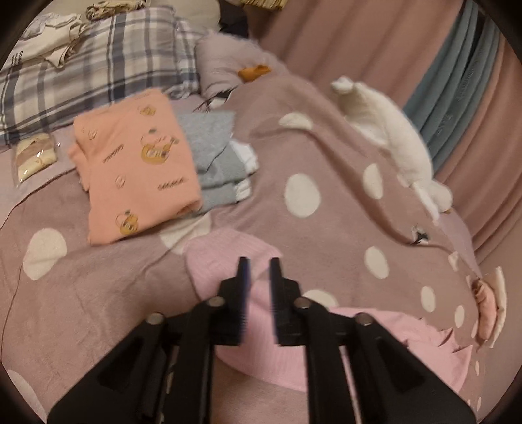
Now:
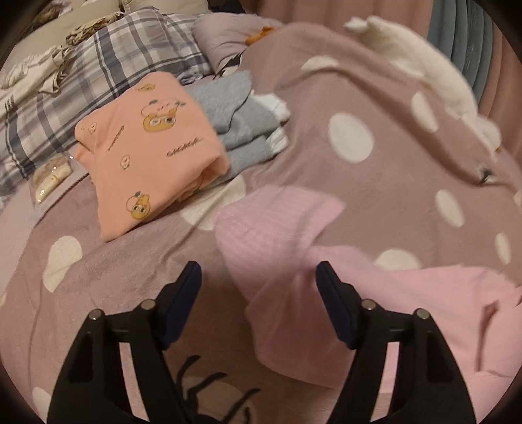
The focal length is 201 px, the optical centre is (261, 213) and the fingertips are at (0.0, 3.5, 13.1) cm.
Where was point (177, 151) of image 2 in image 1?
[166, 186]
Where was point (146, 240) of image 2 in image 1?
[130, 252]
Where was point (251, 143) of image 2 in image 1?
[222, 187]
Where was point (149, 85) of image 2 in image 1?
[150, 108]
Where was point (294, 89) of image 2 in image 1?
[268, 141]
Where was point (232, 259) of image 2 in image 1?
[198, 281]
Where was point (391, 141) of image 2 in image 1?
[336, 203]
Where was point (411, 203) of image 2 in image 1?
[341, 256]
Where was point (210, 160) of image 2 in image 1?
[190, 201]
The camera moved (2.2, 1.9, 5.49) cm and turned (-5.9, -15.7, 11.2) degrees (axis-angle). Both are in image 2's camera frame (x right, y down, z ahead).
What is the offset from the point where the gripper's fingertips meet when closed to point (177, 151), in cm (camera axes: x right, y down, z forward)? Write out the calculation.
Match in image 1: (166, 186)
Lens distortion: significant, but it mostly cancels in the depth
Without the rotation = (166, 186) rotated by (5.9, 15.7, -11.2) degrees = (221, 180)
Disparity in x = 221 - 177 = 44 px
Pixels from centre = 221 - 261 = -40 px
Depth = (focal length * move right - pixels from centre * move ahead) / disparity = (201 * 2.2 - (-40) * 5.49) / 44 = (442.2 - (-219.6)) / 44 = 661.8 / 44 = 15.0 cm
Right of the camera ≈ -7.0 cm
Down from the camera ≈ -5.2 cm
From the fingertips = (right, down, depth) - fingertips = (-7.0, -5.2, 15.0) - (0.0, 3.5, 13.1) = (-7.0, -8.7, 1.9) cm
Would the fingertips close on that exact spot? no
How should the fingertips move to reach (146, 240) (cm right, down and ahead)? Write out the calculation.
Match in image 1: (130, 252)
Lens distortion: too large to triangulate
Estimated depth ≈ 14.6 cm
Right of the camera ≈ -9.6 cm
Down from the camera ≈ 2.2 cm
From the fingertips = (right, down, depth) - fingertips = (-9.6, 2.2, 14.6) - (0.0, 3.5, 13.1) = (-9.6, -1.3, 1.5) cm
Would the fingertips close on that exact spot? no
